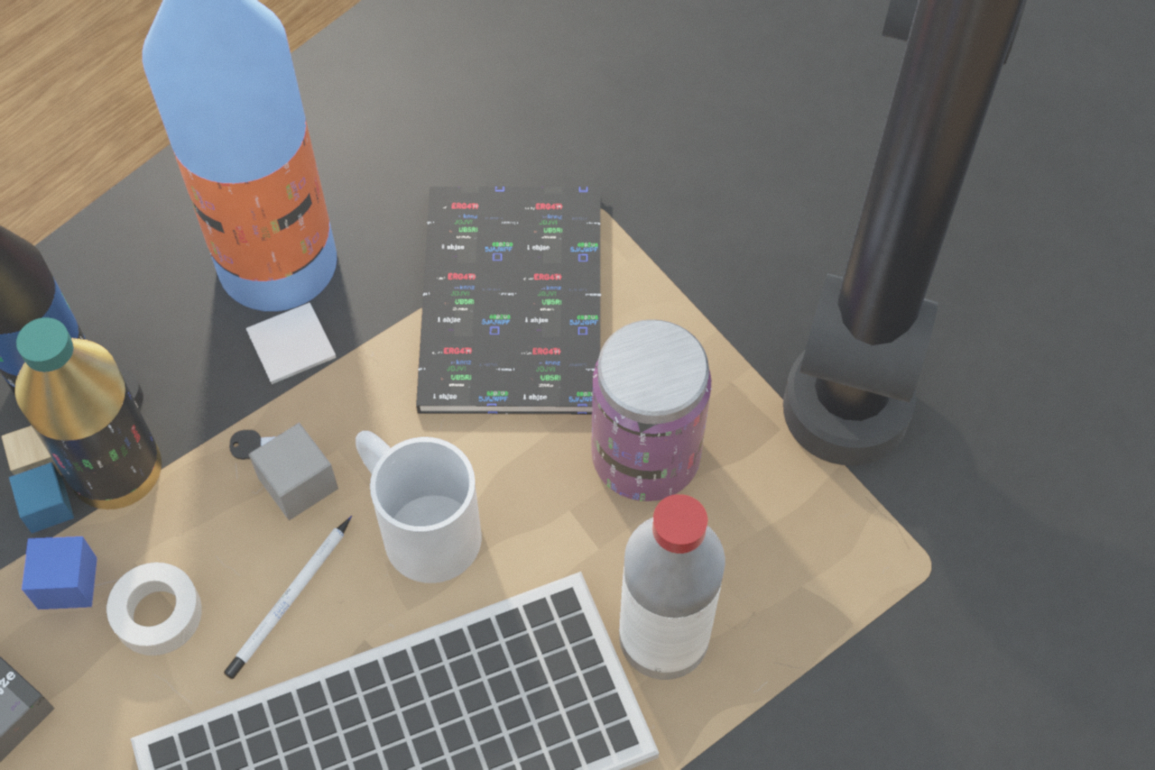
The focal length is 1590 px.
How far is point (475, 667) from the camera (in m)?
1.002
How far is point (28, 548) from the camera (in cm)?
102.2
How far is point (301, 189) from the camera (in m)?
1.059
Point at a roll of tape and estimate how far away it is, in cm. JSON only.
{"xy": [144, 586], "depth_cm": 103.3}
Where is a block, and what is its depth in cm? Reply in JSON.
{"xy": [60, 572], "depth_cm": 101.4}
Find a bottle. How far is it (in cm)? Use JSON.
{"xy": [670, 590], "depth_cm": 89.7}
